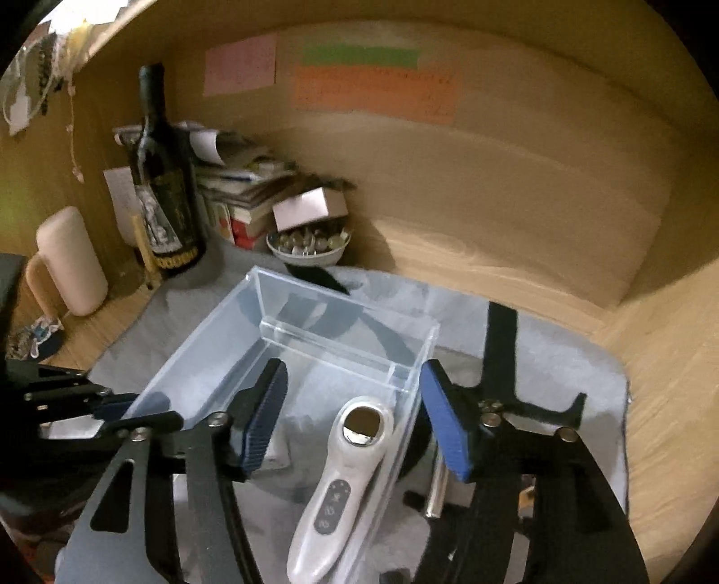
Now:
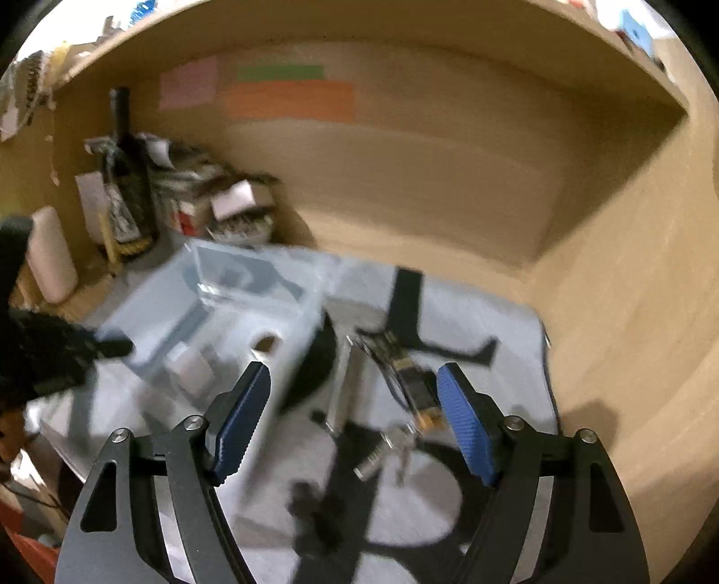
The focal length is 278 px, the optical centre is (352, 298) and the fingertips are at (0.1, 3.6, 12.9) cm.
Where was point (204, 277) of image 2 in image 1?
[267, 313]
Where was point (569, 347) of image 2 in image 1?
[651, 410]
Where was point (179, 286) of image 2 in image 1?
[236, 322]
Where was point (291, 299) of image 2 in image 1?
[379, 348]
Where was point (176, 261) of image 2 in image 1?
[231, 292]
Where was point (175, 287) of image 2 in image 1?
[232, 323]
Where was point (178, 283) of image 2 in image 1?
[235, 319]
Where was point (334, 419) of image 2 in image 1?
[432, 502]
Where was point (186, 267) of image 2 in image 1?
[244, 300]
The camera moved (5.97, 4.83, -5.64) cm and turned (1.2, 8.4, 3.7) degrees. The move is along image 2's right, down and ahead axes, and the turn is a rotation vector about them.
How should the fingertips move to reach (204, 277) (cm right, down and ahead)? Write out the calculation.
Same point in image 1: (267, 313)
Lens distortion: large, but it has little effect on this depth
Corrected for the turn = (267, 313) rotated by (-1.2, -8.4, -3.7) degrees = (221, 327)
Parallax in y = 327 − 277 = 50 px
Pixels from centre = 327 − 298 = 29 px
Depth = (focal length × move down − pixels from centre × move ahead) / parallax = (278 × 4.83 − 29 × (-5.64)) / 50 = (1342.74 − (-163.56)) / 50 = 1506.3 / 50 = 30.1 cm
Right of the camera ≈ -17.9 cm
Down from the camera ≈ -2.5 cm
Offset = (right, down, depth) − fingertips = (-17.9, -2.5, 30.1) − (0.1, 3.6, 12.9) = (-18.0, -6.1, 17.2) cm
Between the fingers? no
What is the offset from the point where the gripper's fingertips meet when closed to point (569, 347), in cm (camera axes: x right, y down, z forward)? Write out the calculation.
Same point in image 1: (651, 410)
Lens distortion: too large to triangulate
Depth ≈ 23.9 cm
Right of the camera ≈ 24.5 cm
Down from the camera ≈ 5.5 cm
Offset = (right, down, depth) − fingertips = (24.5, 5.5, 23.9) − (0.1, 3.6, 12.9) = (24.4, 1.9, 11.0) cm
Between the fingers? no
